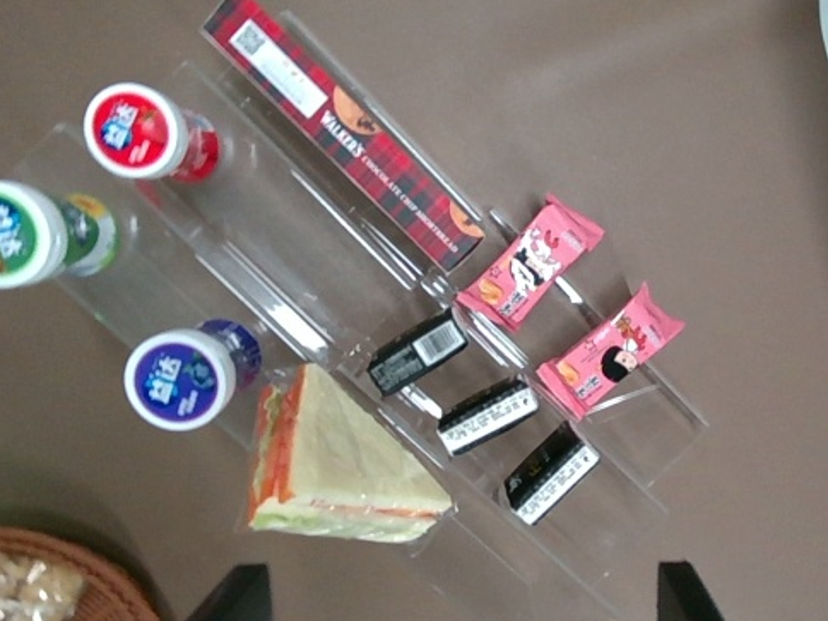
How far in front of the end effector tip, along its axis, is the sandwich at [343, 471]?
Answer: Approx. 0.226 meters.
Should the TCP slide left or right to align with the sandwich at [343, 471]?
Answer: Hmm, left.
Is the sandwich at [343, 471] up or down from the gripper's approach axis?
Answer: Move down.
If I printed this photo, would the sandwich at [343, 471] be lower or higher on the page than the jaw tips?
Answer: The sandwich at [343, 471] is higher in the photo.
